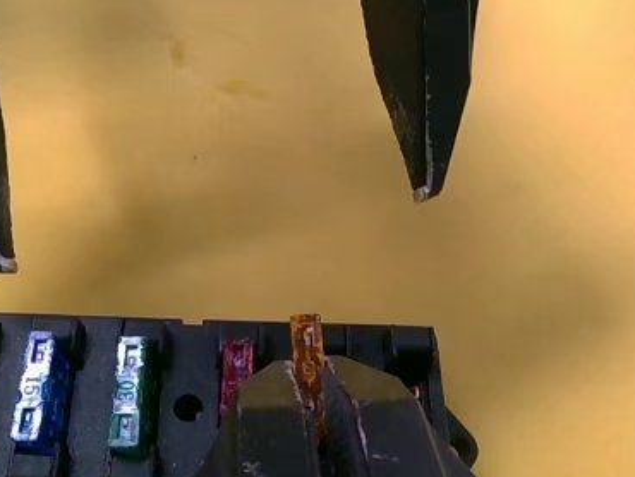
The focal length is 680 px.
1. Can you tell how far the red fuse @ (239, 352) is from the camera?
0.125 metres
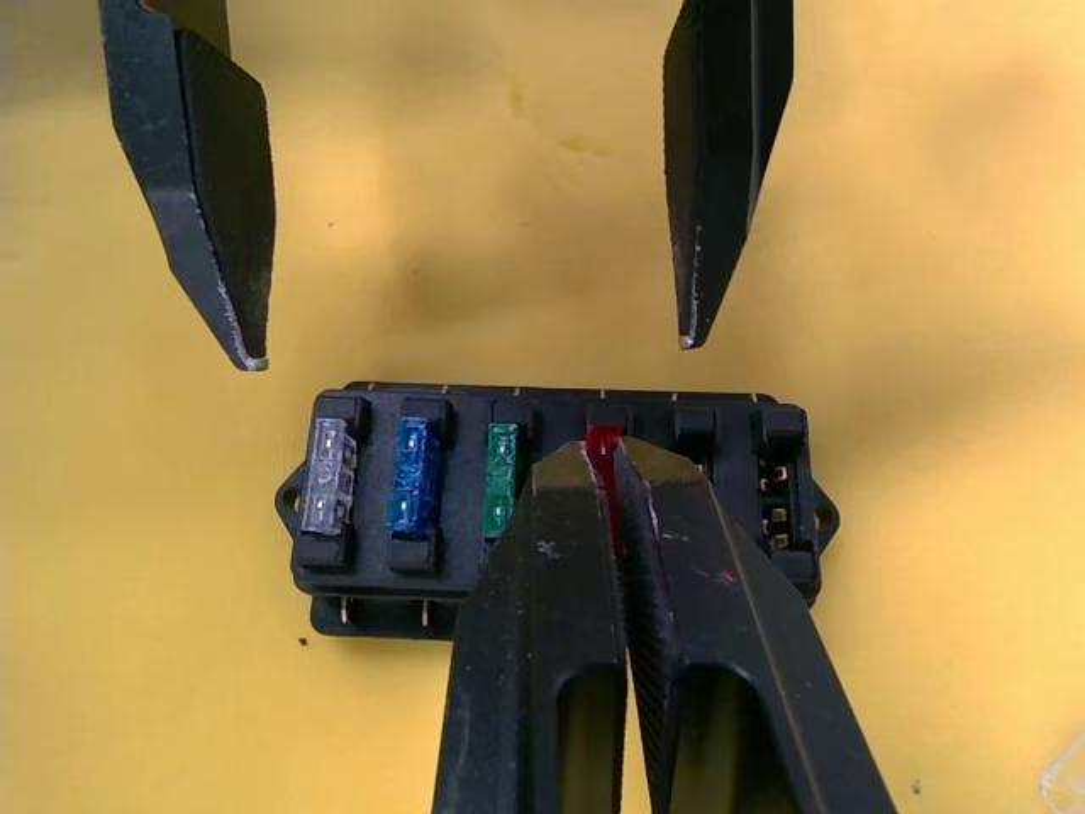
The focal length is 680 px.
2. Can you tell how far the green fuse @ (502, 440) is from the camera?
0.114 metres
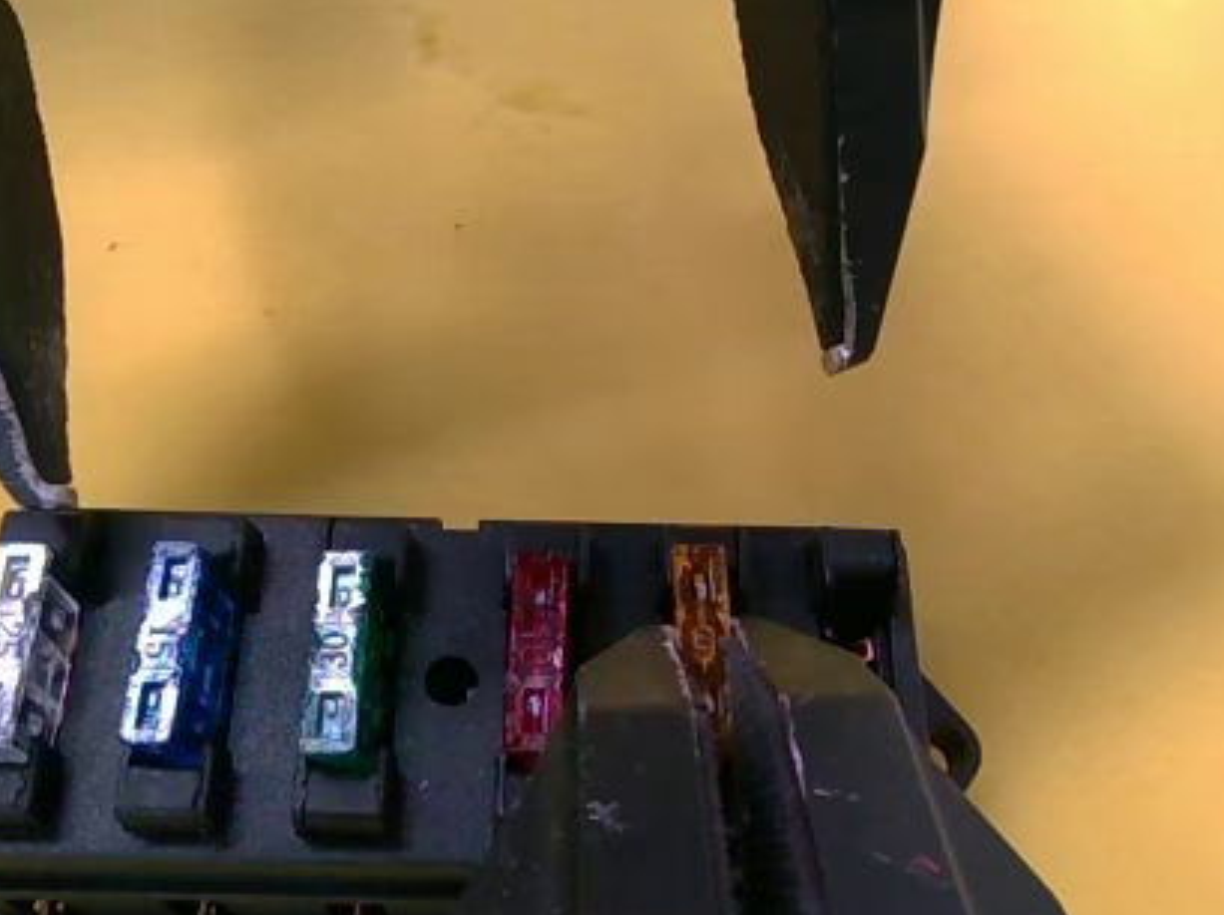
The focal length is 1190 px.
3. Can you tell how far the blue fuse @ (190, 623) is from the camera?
0.112 metres
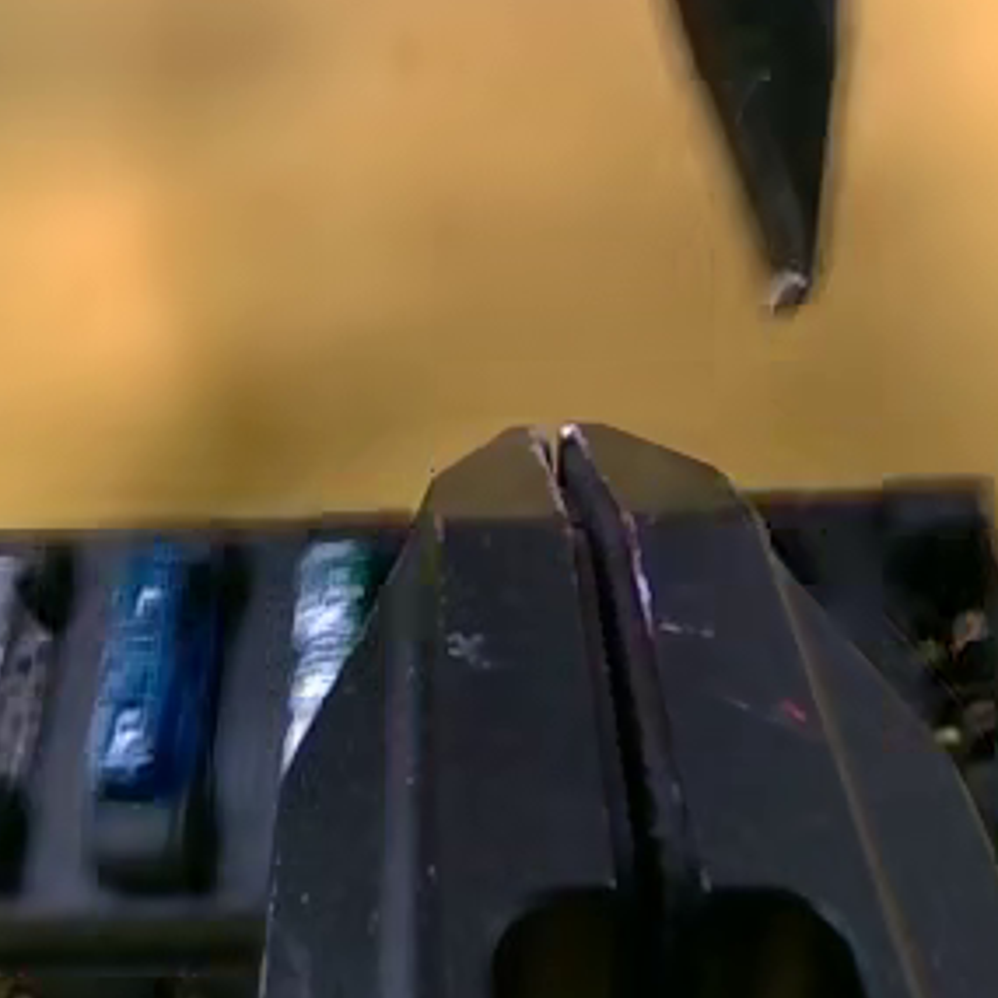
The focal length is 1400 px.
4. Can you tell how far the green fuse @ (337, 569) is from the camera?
0.124 metres
